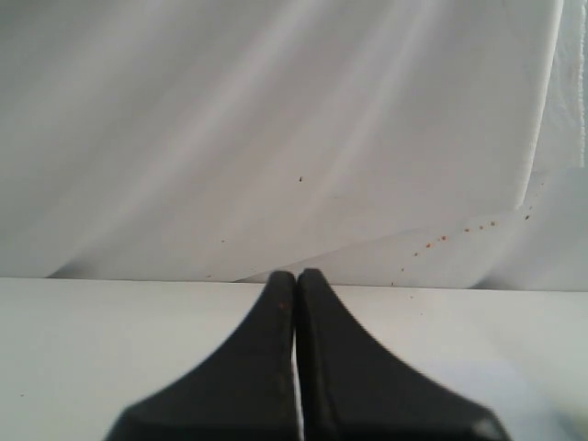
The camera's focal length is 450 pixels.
Input: Tell me the distance from the viewpoint to the point at (x=414, y=177). In cm, please.
Output: Around 73.7 cm.
Input: What distance is the point at (x=165, y=116) from the camera at, in cm?
Output: Around 65.9 cm.
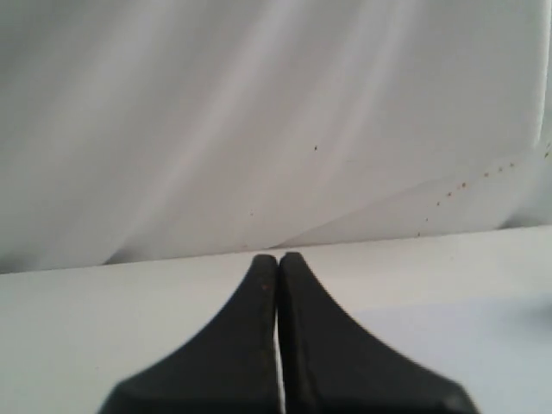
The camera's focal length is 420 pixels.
Input: Tell me the distance from the viewpoint to the point at (x=188, y=312). In cm, please.
Output: Around 61.5 cm.
Input: What distance is the point at (x=411, y=77) from the camera at, in cm?
Output: Around 67.1 cm.
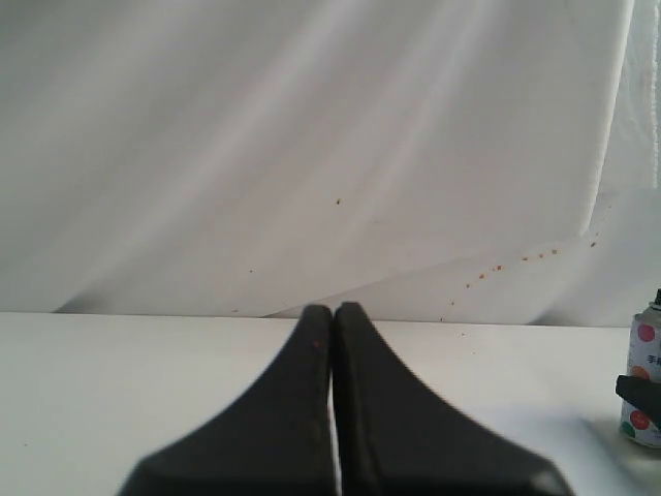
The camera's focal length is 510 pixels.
Input: Tell me the distance from the viewpoint to the point at (x=445, y=265). In cm, please.
Output: Around 78.7 cm.
Input: What distance is the point at (x=208, y=373) from the camera at, in cm?
Output: Around 62.9 cm.
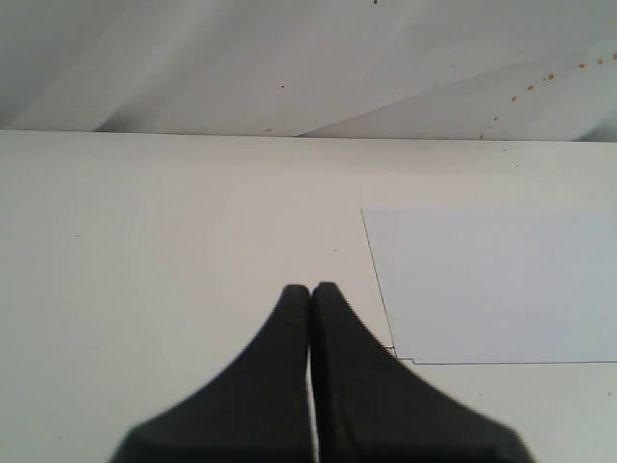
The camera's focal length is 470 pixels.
Input: Tell me the distance from the viewpoint to the point at (x=509, y=161). In cm, please.
Output: Around 67.1 cm.
Input: What distance is the point at (x=215, y=150) from the camera at, in cm?
Output: Around 66.4 cm.
